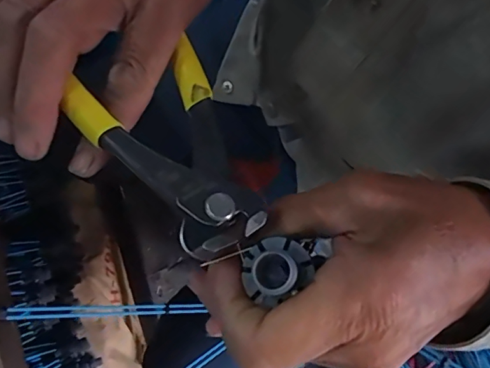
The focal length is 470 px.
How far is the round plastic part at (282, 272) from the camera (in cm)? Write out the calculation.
Edges: (242, 272), (314, 272)
Real size ≈ 2.4 cm
Apparent size = 314 − 242 = 72 px
Distance from the camera = focal length × real size / apparent size = 470 × 2.4 / 72 = 15.7 cm
